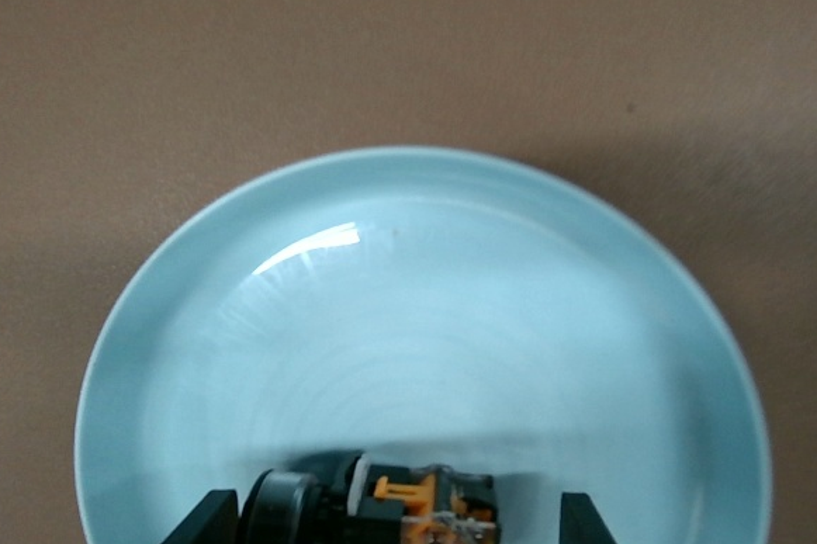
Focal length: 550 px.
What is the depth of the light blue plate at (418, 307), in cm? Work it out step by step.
Real size: about 17.6 cm
Edges: (109, 319), (768, 461)
Apparent size = sqrt((768 - 109)^2 + (461 - 319)^2) = 674 px
Distance = focal length * real size / apparent size = 550 * 17.6 / 674 = 14.4 cm
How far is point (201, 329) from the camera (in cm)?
15.6
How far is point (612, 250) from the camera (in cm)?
13.7
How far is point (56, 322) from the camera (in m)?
0.167
